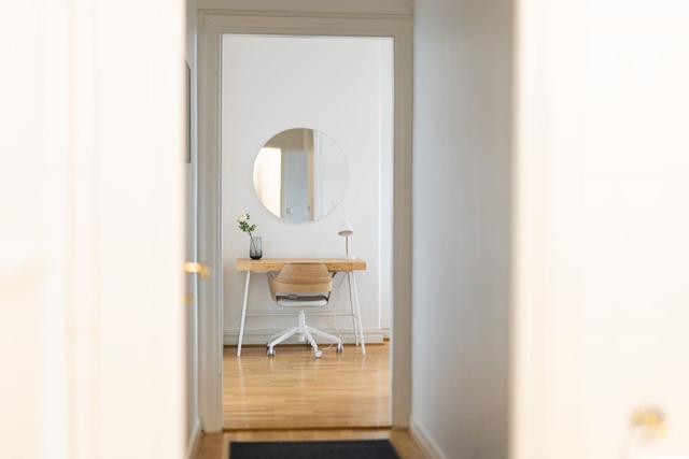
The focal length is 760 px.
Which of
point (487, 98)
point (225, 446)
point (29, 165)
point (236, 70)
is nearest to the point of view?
point (29, 165)

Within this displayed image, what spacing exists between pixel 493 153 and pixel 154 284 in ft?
5.28

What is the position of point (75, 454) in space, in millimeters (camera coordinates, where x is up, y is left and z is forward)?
(-335, 401, 1140)

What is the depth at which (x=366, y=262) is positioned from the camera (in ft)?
21.7

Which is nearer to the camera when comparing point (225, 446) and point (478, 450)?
point (478, 450)

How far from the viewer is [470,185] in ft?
9.16

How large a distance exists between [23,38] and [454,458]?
247 centimetres

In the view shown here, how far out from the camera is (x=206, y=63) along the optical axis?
3844mm

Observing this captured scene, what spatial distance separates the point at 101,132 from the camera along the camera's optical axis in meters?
1.14

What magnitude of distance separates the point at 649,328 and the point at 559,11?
0.55m

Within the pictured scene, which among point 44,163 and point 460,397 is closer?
point 44,163

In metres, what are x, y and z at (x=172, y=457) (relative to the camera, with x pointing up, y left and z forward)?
(-0.35, 0.27, 1.19)

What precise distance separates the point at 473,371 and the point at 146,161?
1876mm

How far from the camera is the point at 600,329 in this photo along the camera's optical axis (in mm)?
1271

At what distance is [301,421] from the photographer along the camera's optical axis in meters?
4.17

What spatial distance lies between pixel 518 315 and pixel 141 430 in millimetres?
630

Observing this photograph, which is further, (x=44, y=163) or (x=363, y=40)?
(x=363, y=40)

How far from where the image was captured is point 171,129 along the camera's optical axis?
1173 mm

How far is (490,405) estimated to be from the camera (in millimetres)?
2543

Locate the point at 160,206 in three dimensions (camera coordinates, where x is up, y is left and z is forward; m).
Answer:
(0.03, 0.28, 1.16)

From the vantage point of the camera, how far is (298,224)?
6.67 meters

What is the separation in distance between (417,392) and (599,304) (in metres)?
2.64

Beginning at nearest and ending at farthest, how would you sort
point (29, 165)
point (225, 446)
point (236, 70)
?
point (29, 165) < point (225, 446) < point (236, 70)
